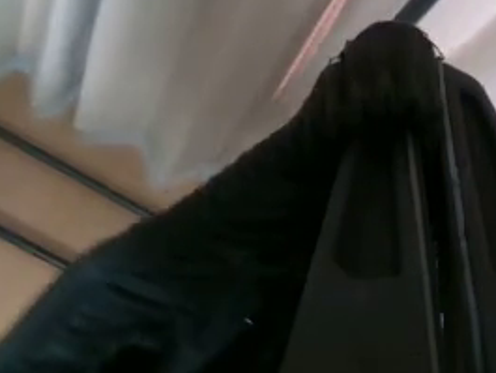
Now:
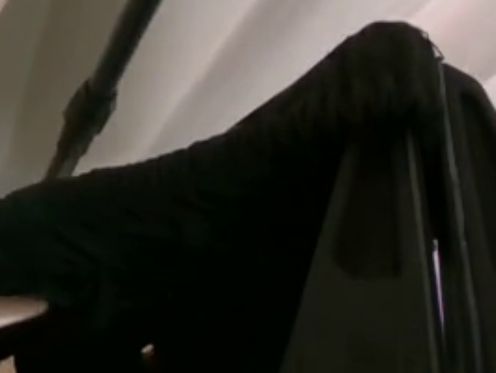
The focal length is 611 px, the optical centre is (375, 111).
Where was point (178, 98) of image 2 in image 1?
hidden
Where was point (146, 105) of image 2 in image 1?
hidden
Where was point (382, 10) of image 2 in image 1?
out of view
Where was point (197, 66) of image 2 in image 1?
hidden
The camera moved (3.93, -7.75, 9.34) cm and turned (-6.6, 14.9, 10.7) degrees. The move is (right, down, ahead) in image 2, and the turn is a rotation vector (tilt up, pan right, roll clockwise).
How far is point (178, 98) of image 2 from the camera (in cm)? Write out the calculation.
Match in image 1: hidden, so can't triangulate
Depth ≈ 88.1 cm
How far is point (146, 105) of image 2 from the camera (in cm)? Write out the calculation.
Match in image 1: hidden, so can't triangulate
Depth ≈ 85.6 cm
